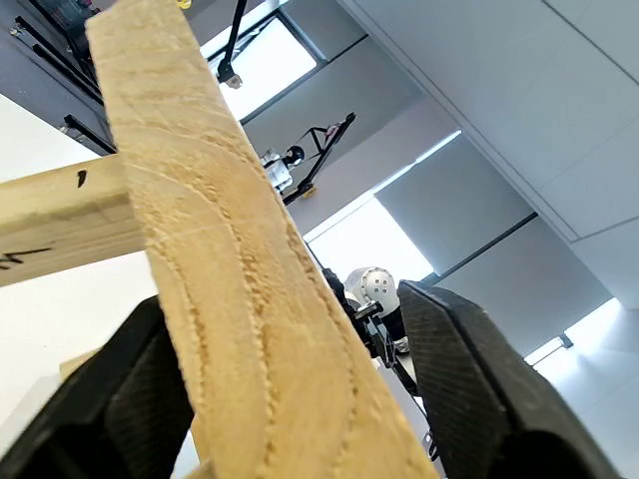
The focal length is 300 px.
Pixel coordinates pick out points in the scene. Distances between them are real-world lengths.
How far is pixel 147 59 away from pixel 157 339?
77 millimetres

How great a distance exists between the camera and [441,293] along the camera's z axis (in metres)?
0.08

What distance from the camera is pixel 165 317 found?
0.204 feet

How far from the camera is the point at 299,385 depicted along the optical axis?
0.187 ft

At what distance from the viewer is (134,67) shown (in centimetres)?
8.5

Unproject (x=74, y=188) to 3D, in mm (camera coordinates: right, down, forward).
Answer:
(-68, -20, 84)

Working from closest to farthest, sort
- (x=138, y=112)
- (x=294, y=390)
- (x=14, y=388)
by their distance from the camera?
(x=294, y=390)
(x=138, y=112)
(x=14, y=388)

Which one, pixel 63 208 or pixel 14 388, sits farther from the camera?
pixel 14 388

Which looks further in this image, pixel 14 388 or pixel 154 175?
pixel 14 388

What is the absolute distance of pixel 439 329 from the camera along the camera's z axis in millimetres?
71

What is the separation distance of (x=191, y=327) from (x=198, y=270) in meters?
0.01

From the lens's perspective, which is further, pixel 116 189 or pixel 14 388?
pixel 14 388

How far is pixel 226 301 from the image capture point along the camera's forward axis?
62 mm

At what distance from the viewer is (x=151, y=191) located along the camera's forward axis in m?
0.07

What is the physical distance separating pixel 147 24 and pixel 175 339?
0.09 m

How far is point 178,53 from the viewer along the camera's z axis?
85 millimetres

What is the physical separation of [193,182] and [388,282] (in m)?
0.33

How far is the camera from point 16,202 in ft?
0.28

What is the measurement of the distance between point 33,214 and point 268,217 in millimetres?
67

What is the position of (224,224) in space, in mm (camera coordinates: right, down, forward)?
(-21, -8, 68)

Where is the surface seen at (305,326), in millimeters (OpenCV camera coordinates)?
(-3, 13, 61)

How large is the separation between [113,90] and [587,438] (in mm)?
128

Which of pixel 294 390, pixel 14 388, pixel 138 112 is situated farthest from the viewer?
pixel 14 388
